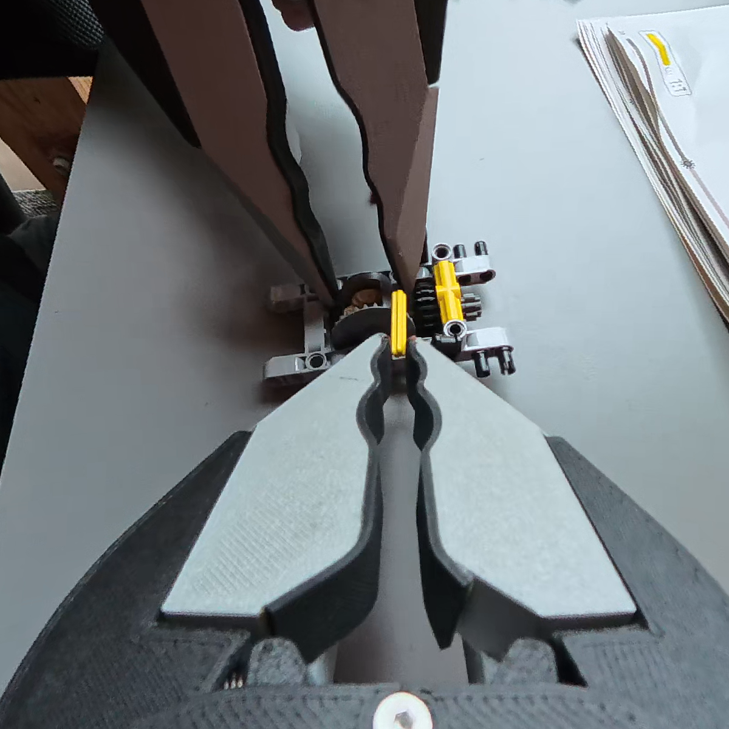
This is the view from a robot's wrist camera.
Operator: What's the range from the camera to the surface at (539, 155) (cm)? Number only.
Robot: 22.0
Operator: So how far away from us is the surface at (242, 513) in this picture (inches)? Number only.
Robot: 3.1
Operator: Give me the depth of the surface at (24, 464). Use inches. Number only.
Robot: 6.9
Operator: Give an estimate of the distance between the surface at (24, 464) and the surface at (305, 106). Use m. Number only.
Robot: 0.192
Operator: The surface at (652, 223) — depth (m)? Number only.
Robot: 0.201
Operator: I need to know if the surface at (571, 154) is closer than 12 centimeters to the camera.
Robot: No.
